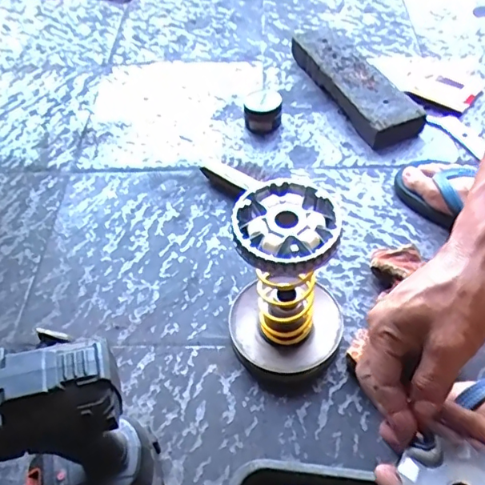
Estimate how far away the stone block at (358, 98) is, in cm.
87.4
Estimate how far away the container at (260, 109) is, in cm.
83.4
